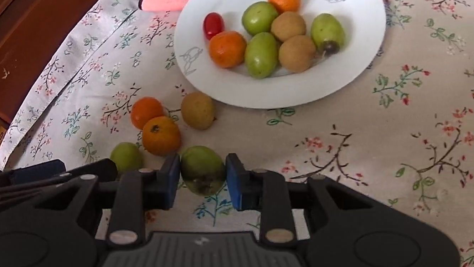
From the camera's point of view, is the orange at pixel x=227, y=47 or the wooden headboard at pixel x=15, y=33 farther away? the wooden headboard
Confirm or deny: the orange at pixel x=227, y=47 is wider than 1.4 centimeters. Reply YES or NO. YES
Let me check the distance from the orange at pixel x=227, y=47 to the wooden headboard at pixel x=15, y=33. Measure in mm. 319 millimeters
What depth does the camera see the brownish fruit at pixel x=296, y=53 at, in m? 0.181 meters
